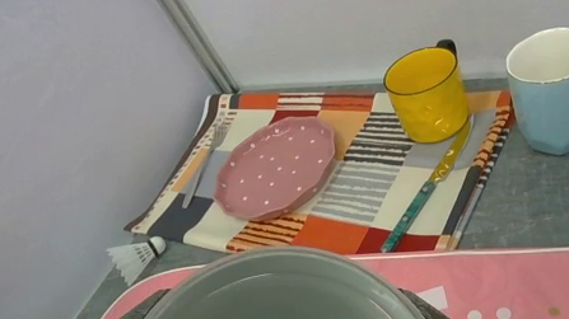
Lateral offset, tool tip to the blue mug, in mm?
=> 247 mm right
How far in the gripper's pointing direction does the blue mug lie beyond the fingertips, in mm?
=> 316 mm
